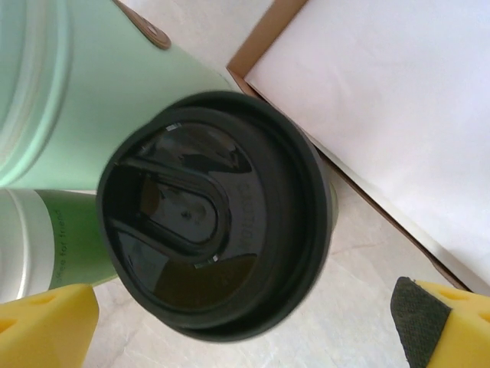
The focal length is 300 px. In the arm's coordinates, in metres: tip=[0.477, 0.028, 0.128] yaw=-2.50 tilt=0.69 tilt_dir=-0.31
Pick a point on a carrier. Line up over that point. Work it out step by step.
Carrier: pixel (367, 92)
Spot straight below the gripper: (246, 298)
Offset right in the picture ≈ 0.035 m
Offset up in the picture ≈ 0.085 m
Picture right, in the arm's axes = (cos(yaw), sin(yaw)) = (cos(-2.50), sin(-2.50)) = (-0.801, -0.598)
Picture up, in the arm's axes = (-sin(yaw), cos(yaw)) = (0.598, -0.801)
Move = offset right · picture right + offset up · picture up = 0.035 · (-0.801, -0.598) + 0.085 · (0.598, -0.801) = (0.023, -0.089) m
New position = tip + move = (0.477, 0.028) + (0.023, -0.089) = (0.500, -0.061) m
Distance to move = √(0.023² + (-0.089)²) = 0.092 m
Lined up already (within 0.02 m)? 0.092 ≥ 0.02, so no
